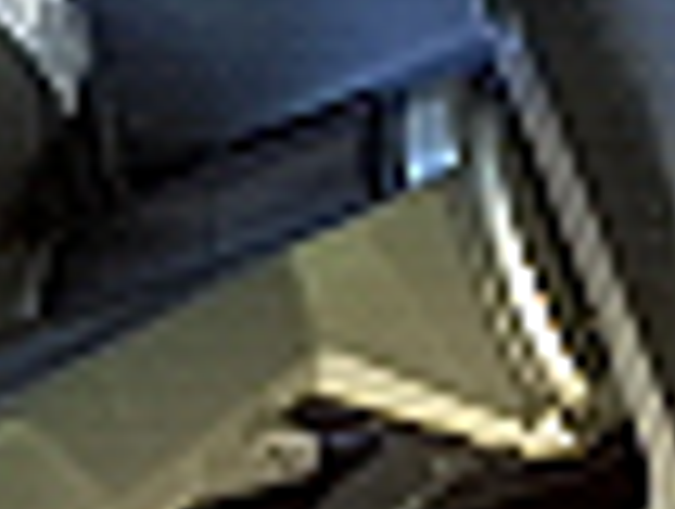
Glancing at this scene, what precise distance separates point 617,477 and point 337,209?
0.149 metres

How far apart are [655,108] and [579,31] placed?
0.117 ft

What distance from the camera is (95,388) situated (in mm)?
185

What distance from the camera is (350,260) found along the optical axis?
27.5 centimetres

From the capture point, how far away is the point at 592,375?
35.0 centimetres

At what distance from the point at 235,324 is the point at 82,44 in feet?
0.977

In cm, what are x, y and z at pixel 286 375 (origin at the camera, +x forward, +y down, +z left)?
(24.4, 2.5, 1.0)

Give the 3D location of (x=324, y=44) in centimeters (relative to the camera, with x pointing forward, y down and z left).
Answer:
(45.4, -8.4, 0.5)

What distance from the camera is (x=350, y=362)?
26.8 centimetres

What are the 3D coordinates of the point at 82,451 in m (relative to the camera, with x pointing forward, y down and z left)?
(0.179, 0.030, 0.038)

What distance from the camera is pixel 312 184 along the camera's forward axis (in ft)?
1.087

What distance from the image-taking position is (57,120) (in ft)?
1.499

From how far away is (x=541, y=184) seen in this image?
1.159 ft

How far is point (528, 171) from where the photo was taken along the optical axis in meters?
0.351

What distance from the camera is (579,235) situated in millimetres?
354
